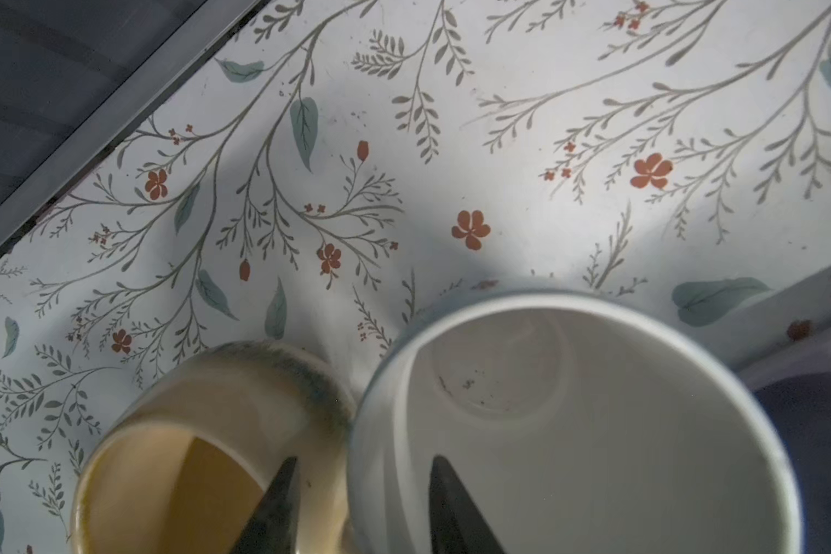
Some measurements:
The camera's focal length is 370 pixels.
Q: The tan mug seen at (251, 403) within 4 inches of the fingers' ends? True or false?
A: True
